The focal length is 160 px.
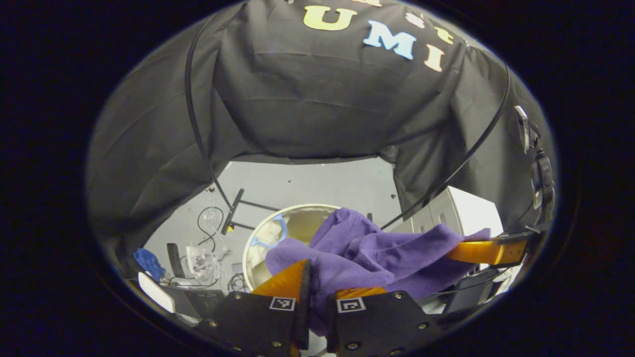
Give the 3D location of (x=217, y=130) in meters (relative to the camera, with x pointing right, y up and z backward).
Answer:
(-0.693, 0.392, -0.875)

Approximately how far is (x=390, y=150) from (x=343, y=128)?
54.8cm

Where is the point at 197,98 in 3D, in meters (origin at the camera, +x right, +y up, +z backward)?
(-0.707, 0.542, -0.595)

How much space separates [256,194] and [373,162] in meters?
1.04

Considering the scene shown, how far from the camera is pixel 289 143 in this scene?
115.5cm

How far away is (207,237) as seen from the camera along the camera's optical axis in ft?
2.34

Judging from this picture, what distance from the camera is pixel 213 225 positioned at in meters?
0.78

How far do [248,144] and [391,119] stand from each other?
3.715ft

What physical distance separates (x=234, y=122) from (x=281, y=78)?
0.49 meters

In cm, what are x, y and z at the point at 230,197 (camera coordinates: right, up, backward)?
(-57.8, -12.5, -92.7)

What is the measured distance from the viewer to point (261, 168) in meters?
1.13

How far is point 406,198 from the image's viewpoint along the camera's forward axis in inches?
46.18

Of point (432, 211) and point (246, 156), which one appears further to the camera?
point (246, 156)

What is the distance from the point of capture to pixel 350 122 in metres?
1.06

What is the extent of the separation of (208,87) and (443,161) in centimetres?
174.2

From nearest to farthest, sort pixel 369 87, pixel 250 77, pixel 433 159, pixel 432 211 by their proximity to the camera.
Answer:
pixel 432 211 < pixel 250 77 < pixel 369 87 < pixel 433 159

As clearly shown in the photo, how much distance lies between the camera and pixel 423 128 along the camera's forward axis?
1.05 metres

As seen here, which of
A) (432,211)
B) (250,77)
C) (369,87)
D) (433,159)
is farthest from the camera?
(433,159)

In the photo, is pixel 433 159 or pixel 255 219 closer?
pixel 255 219

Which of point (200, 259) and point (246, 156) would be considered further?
point (246, 156)

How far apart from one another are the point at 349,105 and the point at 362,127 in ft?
0.73

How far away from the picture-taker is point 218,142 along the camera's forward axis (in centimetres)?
94.1

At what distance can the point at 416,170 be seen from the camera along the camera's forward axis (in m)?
1.18
